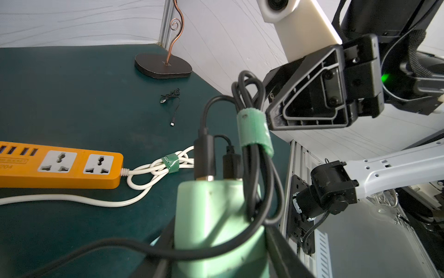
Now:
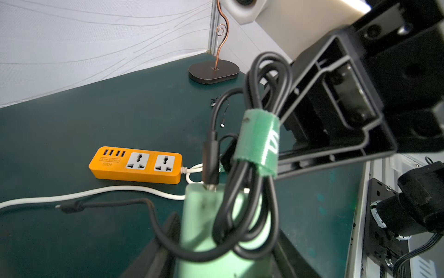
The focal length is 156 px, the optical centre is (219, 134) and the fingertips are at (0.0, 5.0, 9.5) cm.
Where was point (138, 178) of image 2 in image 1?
[58, 185]
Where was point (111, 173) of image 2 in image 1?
[11, 179]
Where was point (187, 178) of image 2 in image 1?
[129, 182]
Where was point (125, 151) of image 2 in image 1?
[38, 149]
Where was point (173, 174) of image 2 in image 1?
[111, 177]
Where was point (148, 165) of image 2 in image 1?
[75, 166]
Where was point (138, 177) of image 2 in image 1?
[58, 182]
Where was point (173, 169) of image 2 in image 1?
[111, 171]
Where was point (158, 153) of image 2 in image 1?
[91, 152]
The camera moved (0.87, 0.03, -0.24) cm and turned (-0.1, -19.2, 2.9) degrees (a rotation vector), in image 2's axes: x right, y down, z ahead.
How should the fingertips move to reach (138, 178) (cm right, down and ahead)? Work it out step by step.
Match in image 1: (58, 185)
Lens distortion: small
Corrected for the turn = (58, 185) rotated by (0.1, 19.2, -2.9) degrees = (143, 179)
Disparity in x = 143 - 138 = 5 px, too small to triangulate
Depth ≈ 28.6 cm
Right of the camera ≈ -14.9 cm
Down from the camera ≈ 7.7 cm
Offset = (right, down, depth) - fingertips = (-14.9, 7.7, 28.6) - (0.0, 5.0, 9.5) = (-14.9, 2.7, 19.1) cm
Would the fingertips close on that exact spot? no
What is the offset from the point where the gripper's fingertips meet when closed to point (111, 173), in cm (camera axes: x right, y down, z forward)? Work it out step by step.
Match in image 1: (11, 179)
Lens distortion: small
Corrected for the turn = (11, 179) rotated by (0.1, 19.2, -2.9) degrees = (116, 173)
Disparity in x = 116 - 111 = 5 px, too small to triangulate
Depth ≈ 27.5 cm
Right of the camera ≈ -19.1 cm
Down from the camera ≈ 6.5 cm
Offset = (right, down, depth) - fingertips = (-19.1, 6.5, 27.5) - (0.0, 5.0, 9.5) = (-19.1, 1.5, 18.0) cm
Would the fingertips close on that exact spot? no
